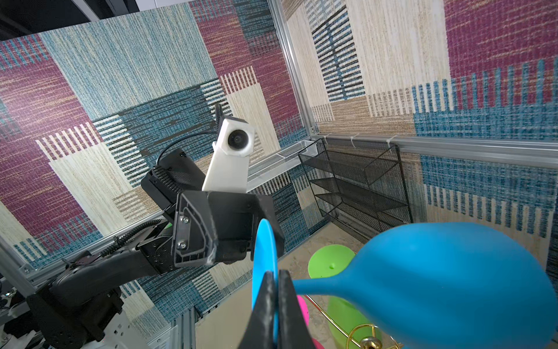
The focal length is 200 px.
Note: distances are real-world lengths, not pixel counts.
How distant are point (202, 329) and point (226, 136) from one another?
0.767m

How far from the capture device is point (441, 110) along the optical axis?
0.423 meters

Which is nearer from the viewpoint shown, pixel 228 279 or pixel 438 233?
pixel 438 233

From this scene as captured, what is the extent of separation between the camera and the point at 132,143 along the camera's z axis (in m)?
0.622

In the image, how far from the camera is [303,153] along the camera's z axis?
78.3cm

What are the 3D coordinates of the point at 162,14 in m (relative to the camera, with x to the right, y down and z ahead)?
(-0.346, -0.451, 0.600)

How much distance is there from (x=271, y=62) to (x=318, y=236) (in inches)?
27.98

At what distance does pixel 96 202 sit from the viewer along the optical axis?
608 millimetres

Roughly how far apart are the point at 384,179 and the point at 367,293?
602mm

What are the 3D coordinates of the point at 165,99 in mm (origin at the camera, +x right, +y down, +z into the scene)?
(-360, -221, 638)

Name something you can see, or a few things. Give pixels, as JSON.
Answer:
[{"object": "bowl", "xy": [437, 287]}]

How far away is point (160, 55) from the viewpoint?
61.5 cm

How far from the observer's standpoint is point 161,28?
1.981 ft

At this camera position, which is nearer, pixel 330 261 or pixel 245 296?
pixel 330 261

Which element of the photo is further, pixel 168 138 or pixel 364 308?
pixel 168 138

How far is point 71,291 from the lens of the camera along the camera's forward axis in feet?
1.020

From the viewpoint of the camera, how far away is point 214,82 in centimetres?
69.0

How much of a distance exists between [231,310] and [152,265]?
1.765 ft
